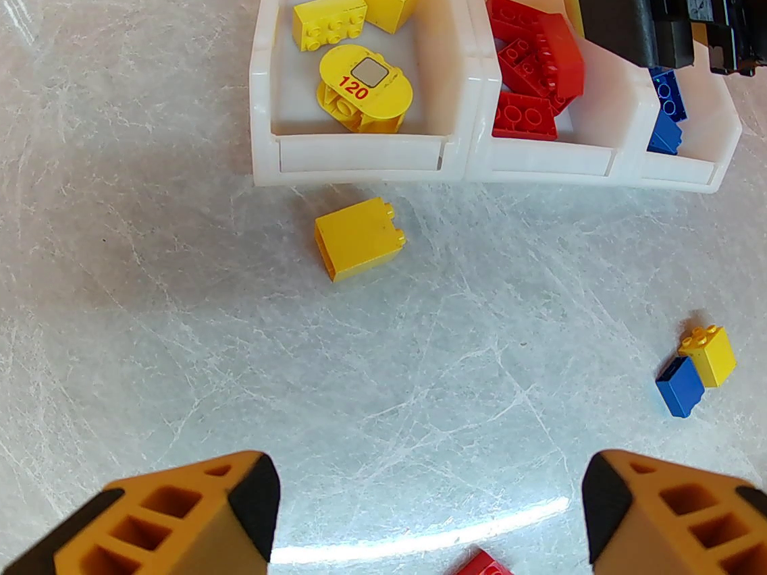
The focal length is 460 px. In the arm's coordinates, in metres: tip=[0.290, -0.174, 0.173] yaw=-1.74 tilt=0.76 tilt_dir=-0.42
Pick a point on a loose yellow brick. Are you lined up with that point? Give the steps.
Loose yellow brick: at (360, 238)
Going straight down, the gripper lands at: (329, 399)
Error right in the picture: about 0.013 m
Error up in the picture: about 0.086 m
Picture right, in the arm's axes = (cos(yaw), sin(yaw)) = (cos(-1.74), sin(-1.74)) = (-0.168, -0.986)
Picture up, in the arm's axes = (-sin(yaw), cos(yaw)) = (0.986, -0.168)
Move = error right * picture right + error up * picture up = 0.013 * (-0.168, -0.986) + 0.086 * (0.986, -0.168) = (0.083, -0.027) m
New position = tip + move = (0.290, -0.174) + (0.083, -0.027) = (0.373, -0.201) m
Length of the move = sqrt(0.083^2 + (-0.027)^2) = 0.087 m
Lined up (within 0.02 m)? 0.087 >= 0.02, so no
